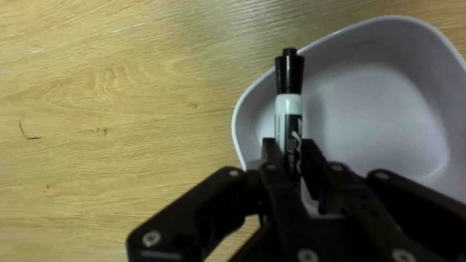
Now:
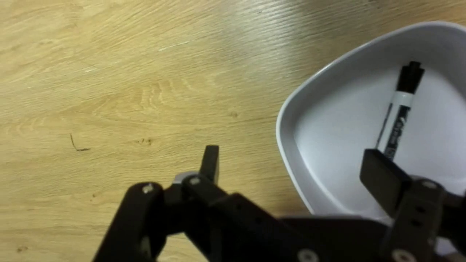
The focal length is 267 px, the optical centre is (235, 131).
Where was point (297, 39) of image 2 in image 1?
[261, 26]
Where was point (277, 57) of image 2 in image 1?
[239, 44]
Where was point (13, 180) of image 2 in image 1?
out of view
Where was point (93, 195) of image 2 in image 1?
[47, 186]
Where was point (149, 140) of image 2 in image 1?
[104, 130]
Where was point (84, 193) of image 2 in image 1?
[37, 184]
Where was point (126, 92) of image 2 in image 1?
[78, 77]
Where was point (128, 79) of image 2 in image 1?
[79, 63]
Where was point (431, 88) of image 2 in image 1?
[394, 83]
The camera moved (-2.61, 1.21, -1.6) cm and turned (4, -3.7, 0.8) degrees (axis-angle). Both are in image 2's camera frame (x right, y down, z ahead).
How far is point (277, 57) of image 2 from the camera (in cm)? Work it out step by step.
Same point in image 1: (239, 44)
Lens distortion: small
With the camera's turn undone = (239, 44) rotated by (-4, 3.7, -0.8) degrees = (255, 64)
Parallax in x = 255 - 277 = -22 px
Pixels from centre = 255 - 235 = 20 px
Depth = (focal length · move right - pixels from centre · move ahead) / parallax = (267 · (-2.61) - 20 · (-1.6)) / (-22) = (-696.87 - (-32)) / (-22) = -664.87 / (-22) = 30.2 cm
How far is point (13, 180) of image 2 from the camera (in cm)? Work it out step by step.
Same point in image 1: out of view, so can't triangulate
Estimated depth ≈ 46.7 cm
